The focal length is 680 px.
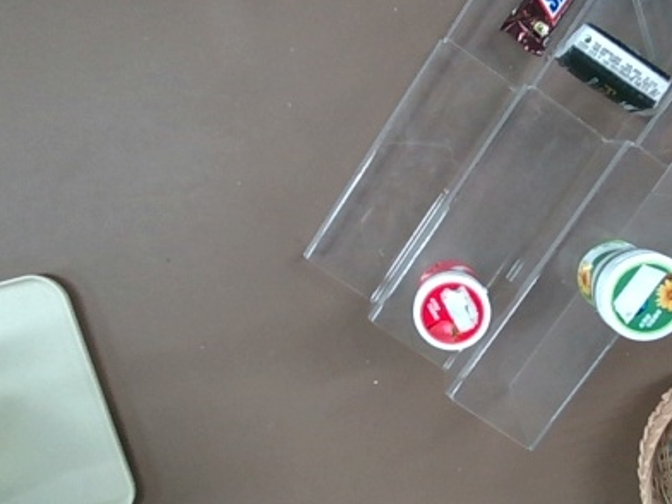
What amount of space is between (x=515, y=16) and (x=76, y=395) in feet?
1.706

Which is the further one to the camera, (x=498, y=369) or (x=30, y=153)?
(x=30, y=153)

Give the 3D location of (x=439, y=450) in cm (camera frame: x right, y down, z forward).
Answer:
(9.8, 18.9, 63.4)

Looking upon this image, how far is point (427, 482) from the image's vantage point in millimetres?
640

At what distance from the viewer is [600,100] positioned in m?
0.575

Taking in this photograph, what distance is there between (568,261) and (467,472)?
0.243m

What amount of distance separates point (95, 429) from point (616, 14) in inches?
23.76

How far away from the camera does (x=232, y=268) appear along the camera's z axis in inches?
25.25

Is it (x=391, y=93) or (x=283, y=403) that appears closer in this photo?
(x=391, y=93)

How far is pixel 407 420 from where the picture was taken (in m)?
0.636

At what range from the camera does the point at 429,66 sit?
0.590 metres

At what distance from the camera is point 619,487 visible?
0.622 metres

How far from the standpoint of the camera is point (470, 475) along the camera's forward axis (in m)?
0.634

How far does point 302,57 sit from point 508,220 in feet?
0.753

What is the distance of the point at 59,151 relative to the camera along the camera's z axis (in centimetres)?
64.9

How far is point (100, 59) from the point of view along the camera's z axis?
631 mm

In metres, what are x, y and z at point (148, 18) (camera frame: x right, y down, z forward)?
(-0.158, -0.200, 0.621)

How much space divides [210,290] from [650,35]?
0.448 m

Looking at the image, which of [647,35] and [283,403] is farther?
[283,403]

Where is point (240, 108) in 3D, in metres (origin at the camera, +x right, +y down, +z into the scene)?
(-0.082, -0.125, 0.619)

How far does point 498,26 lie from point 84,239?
41.5cm
